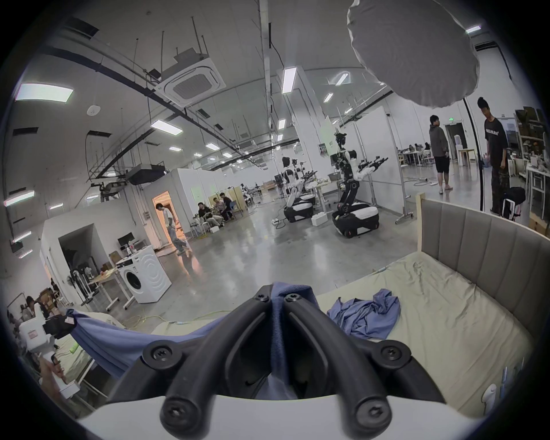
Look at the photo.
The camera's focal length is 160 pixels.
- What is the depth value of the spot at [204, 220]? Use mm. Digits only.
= 6123
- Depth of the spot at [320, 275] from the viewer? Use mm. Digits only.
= 1732
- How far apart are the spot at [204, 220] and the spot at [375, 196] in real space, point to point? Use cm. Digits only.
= 587.2
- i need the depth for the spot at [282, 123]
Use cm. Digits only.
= 628.0
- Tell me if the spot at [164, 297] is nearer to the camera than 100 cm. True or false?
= false
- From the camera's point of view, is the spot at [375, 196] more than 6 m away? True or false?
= false
